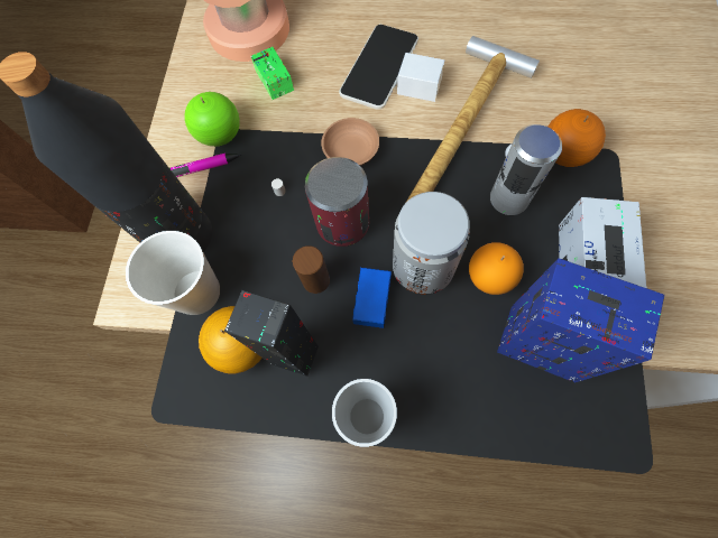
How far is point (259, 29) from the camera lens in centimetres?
73.1

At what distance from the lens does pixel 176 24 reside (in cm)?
201.8

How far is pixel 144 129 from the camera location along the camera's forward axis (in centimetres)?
182.6

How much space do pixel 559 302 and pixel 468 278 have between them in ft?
0.63

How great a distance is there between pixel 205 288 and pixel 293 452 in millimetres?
983

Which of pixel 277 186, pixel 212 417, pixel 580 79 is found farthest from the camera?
pixel 580 79

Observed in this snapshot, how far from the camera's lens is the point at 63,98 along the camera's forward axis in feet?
1.25

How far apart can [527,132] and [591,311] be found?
22.2cm

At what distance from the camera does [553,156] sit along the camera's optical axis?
51.0 centimetres

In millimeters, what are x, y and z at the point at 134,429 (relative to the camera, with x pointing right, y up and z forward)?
(-697, -499, 1424)

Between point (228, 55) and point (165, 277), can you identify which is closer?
point (165, 277)

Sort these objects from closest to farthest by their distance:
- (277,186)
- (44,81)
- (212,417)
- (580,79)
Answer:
(44,81) < (212,417) < (277,186) < (580,79)

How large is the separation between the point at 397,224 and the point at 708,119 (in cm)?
52.7

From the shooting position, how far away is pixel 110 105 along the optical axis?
422 mm

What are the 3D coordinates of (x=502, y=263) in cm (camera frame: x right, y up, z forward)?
(17.0, 0.6, 54.5)

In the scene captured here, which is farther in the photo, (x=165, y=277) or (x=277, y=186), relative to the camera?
(x=277, y=186)

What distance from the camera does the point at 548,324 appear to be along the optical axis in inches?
16.41

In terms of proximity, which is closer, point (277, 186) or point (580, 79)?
point (277, 186)

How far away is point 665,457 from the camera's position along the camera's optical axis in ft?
4.35

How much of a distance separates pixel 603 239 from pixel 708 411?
1.22 m

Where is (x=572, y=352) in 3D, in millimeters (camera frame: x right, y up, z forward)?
(213, -83, 458)

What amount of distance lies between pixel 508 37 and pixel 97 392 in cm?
151.3

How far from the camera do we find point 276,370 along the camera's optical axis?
57.4 cm
